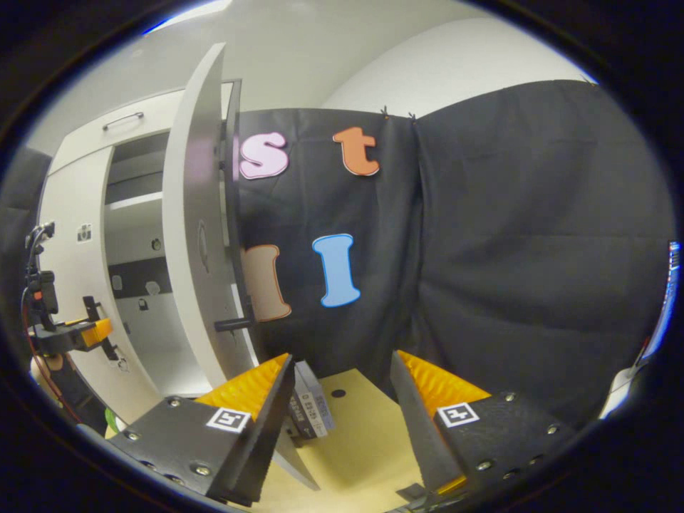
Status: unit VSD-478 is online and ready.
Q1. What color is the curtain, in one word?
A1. Black

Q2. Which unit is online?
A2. The unit that is online is VSD-478.

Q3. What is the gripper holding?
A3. The gripper's jaws are open and don't appear to be holding anything.

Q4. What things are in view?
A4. White cabinet with open door, black curtain, colorful letters, a small box, robot grippers

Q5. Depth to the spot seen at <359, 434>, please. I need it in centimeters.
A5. 62.6

